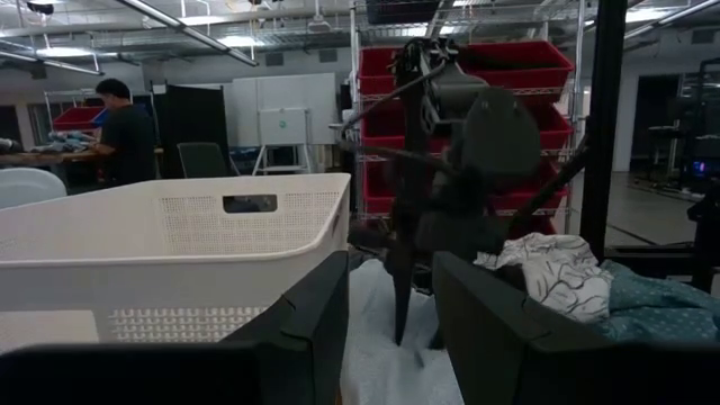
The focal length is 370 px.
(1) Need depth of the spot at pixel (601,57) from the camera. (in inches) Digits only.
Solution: 25.5
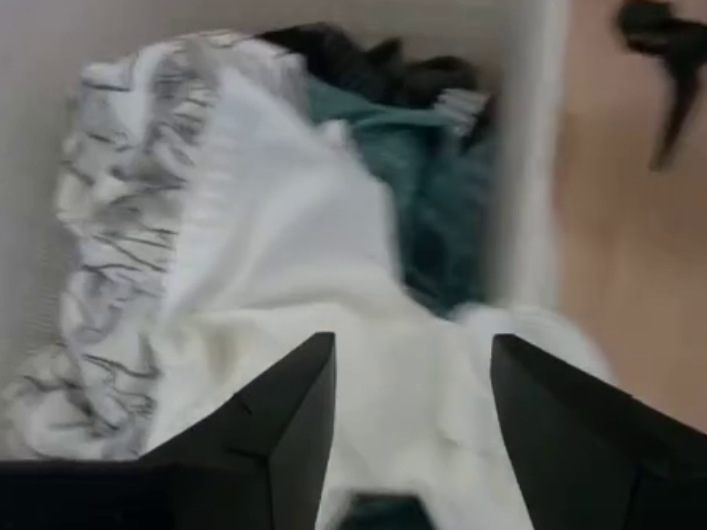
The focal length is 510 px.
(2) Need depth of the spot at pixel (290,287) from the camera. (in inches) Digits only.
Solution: 8.1
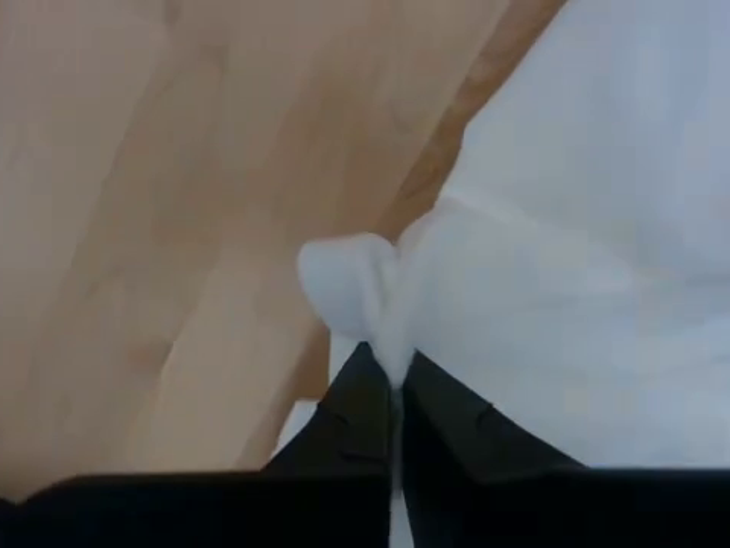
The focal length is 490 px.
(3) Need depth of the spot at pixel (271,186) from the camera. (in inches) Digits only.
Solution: 6.5
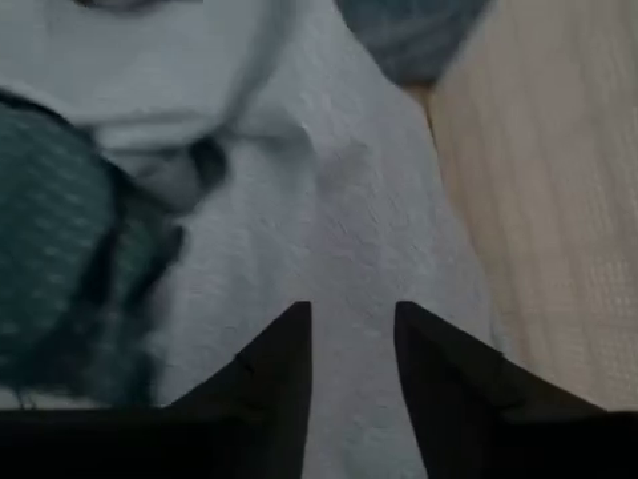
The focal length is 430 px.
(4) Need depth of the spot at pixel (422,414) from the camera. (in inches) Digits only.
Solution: 3.3
